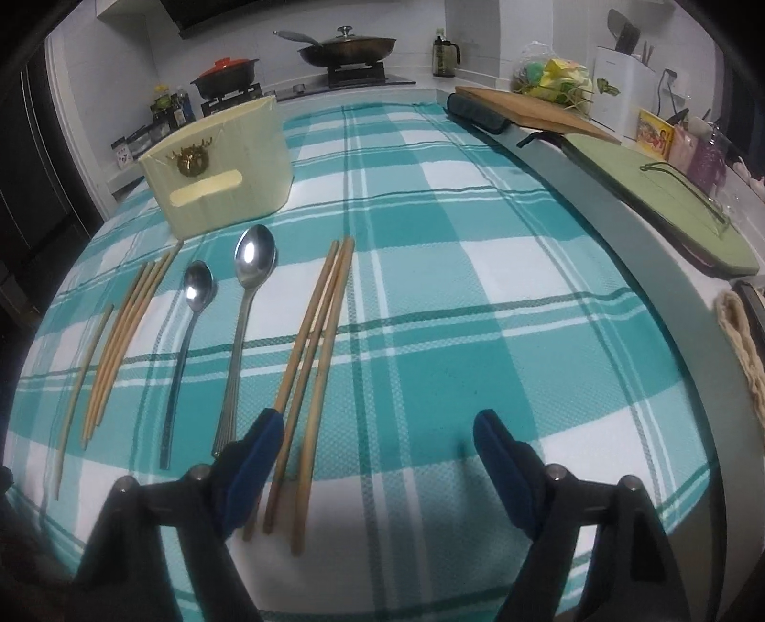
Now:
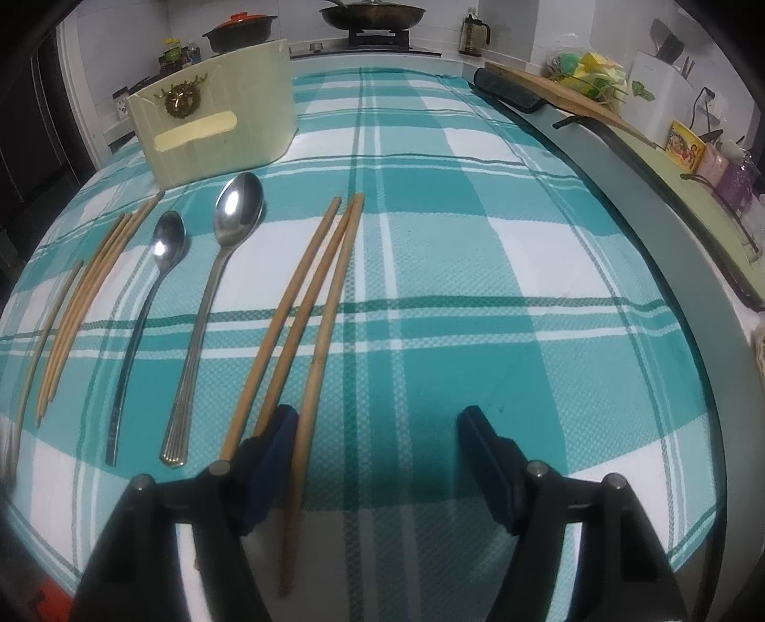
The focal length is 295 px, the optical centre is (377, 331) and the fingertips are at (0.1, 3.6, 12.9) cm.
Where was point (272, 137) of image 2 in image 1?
[273, 190]
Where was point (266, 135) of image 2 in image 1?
[268, 188]
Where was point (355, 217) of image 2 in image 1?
[350, 256]
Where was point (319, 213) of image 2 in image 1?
[322, 255]
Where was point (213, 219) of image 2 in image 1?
[234, 266]
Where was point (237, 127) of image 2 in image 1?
[243, 184]
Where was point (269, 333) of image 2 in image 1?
[293, 352]
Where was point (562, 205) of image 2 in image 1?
[527, 219]
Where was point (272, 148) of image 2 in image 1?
[274, 199]
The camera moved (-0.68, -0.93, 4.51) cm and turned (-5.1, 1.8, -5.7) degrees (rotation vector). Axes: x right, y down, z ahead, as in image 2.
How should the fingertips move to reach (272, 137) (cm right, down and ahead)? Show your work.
Match in image 1: (273, 190)
Lens distortion: too large to triangulate
Depth ≈ 22.1 cm
Right of the camera ≈ -9.9 cm
Down from the camera ≈ -18.3 cm
From the fingertips = (right, down, depth) − fingertips = (-9.9, -18.3, 22.1) − (0.1, 3.6, 12.9) = (-10.0, -21.9, 9.2) cm
Between the fingers? no
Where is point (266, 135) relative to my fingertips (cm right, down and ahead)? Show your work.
Match in image 1: (268, 188)
Lens distortion: too large to triangulate
Depth ≈ 21.4 cm
Right of the camera ≈ -10.2 cm
Down from the camera ≈ -18.1 cm
From the fingertips = (right, down, depth) − fingertips = (-10.2, -18.1, 21.4) − (0.1, 3.6, 12.9) = (-10.3, -21.7, 8.5) cm
Between the fingers? no
